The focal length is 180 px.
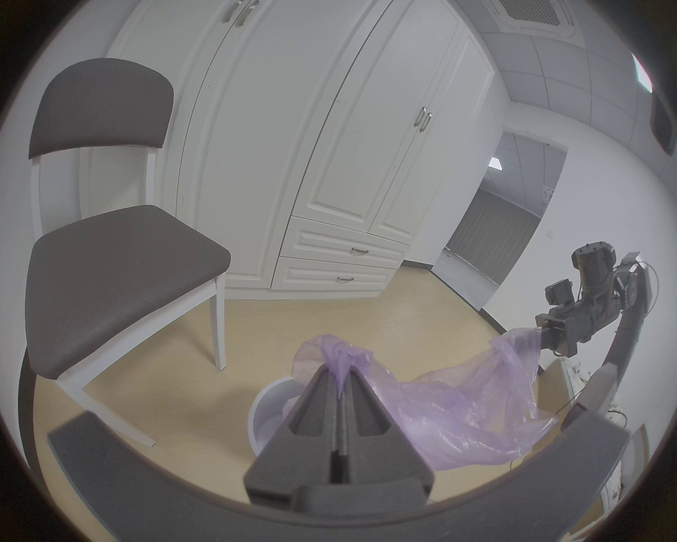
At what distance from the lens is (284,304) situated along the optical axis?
89.0cm

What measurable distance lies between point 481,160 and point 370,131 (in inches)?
89.52

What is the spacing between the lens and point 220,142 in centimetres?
40.7

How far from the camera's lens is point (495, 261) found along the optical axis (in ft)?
14.340

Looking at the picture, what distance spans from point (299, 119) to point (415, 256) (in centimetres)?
211.4

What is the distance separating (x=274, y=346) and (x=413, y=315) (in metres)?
1.033

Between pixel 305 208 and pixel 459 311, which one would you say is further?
pixel 459 311

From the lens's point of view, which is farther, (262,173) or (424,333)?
(424,333)

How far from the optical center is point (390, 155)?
67.8cm

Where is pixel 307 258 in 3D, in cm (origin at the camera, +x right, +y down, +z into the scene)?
(-13.6, -5.9, 81.4)

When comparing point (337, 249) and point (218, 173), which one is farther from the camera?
point (337, 249)

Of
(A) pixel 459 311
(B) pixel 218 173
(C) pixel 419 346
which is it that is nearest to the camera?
(B) pixel 218 173

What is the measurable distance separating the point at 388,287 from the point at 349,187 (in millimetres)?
1032

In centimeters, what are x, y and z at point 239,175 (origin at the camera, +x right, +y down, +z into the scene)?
(-30.8, -30.5, 49.4)

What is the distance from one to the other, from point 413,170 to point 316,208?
1.687 feet

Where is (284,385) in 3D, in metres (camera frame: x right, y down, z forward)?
(-0.119, 0.252, 0.360)

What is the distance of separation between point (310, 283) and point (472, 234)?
6.225m

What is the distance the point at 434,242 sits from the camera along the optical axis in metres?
2.255

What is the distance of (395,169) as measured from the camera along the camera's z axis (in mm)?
730

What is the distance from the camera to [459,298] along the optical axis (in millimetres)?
2101

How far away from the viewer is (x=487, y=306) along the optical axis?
73.79 inches

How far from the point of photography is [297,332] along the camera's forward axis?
2.560ft

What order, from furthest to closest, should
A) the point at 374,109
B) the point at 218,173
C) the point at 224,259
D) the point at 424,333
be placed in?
the point at 424,333 > the point at 374,109 > the point at 218,173 > the point at 224,259
